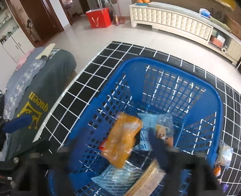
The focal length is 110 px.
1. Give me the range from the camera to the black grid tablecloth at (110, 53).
38.0 centimetres
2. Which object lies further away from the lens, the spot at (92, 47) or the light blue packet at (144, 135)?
the spot at (92, 47)
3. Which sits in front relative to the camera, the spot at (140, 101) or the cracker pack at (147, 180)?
the cracker pack at (147, 180)
